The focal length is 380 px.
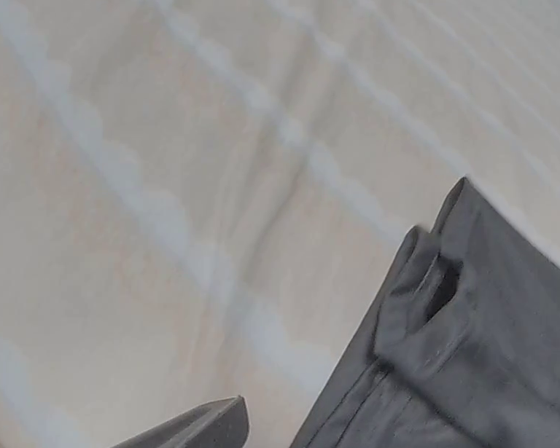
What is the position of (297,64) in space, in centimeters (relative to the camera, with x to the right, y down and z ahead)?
(0.6, -9.2, 21.4)

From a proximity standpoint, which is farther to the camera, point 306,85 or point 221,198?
point 306,85

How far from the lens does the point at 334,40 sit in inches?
9.40

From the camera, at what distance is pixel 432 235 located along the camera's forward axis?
0.163 metres

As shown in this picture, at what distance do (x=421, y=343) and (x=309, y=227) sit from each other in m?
0.066

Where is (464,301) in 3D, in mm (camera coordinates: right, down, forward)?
(74, 33, 141)

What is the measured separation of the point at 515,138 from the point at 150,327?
0.272m

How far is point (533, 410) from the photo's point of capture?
0.125 m

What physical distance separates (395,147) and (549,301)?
0.399 feet

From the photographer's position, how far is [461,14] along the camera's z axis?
1.122 ft

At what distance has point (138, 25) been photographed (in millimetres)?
194

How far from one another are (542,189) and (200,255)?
0.234m

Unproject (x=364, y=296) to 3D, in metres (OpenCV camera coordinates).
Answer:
(0.033, 0.030, 0.151)

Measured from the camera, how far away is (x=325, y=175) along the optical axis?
17.9 cm

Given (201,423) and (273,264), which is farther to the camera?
(273,264)

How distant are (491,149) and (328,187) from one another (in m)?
0.138

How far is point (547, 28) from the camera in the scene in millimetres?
461

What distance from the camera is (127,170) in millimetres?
153

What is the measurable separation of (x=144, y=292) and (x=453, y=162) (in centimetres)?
18.0

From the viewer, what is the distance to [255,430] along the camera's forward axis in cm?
11.6

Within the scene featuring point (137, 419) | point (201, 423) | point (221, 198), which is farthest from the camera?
point (221, 198)

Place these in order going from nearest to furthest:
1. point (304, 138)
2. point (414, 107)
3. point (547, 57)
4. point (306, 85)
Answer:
point (304, 138), point (306, 85), point (414, 107), point (547, 57)

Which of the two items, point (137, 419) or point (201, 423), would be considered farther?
point (137, 419)
